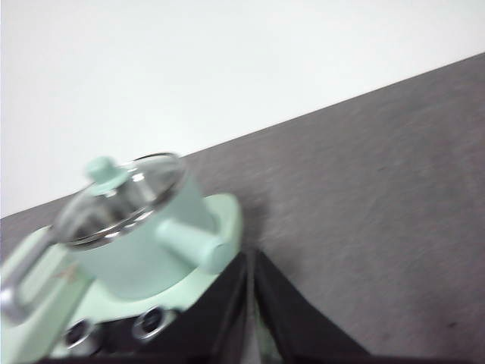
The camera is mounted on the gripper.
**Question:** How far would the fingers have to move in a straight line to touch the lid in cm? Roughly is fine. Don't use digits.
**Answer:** twenty-eight centimetres

